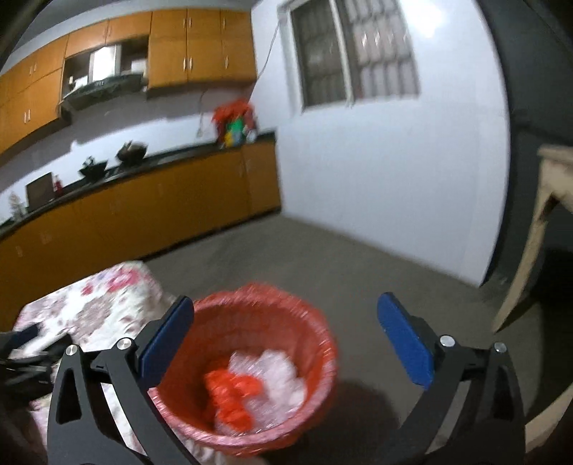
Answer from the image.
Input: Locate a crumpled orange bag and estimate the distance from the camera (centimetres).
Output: (231, 397), 28 cm
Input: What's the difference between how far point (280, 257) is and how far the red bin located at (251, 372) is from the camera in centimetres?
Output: Point (280, 257) sits 115 cm further back.
